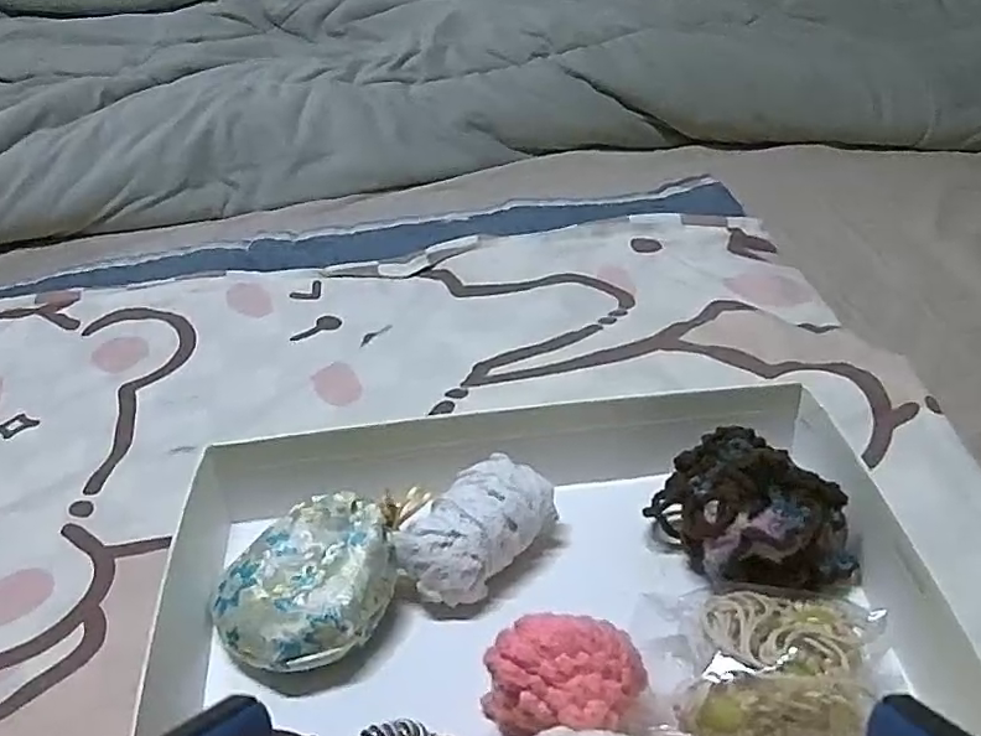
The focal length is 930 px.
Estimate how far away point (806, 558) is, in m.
0.41
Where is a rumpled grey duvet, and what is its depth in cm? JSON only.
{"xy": [373, 48], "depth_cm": 84.9}
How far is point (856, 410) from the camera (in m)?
0.51
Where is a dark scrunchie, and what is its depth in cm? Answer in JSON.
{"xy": [748, 525], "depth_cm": 39.7}
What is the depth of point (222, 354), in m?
0.58
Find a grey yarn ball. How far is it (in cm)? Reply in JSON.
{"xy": [477, 545], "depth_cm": 40.5}
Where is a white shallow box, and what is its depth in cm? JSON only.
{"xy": [185, 555], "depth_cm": 39.5}
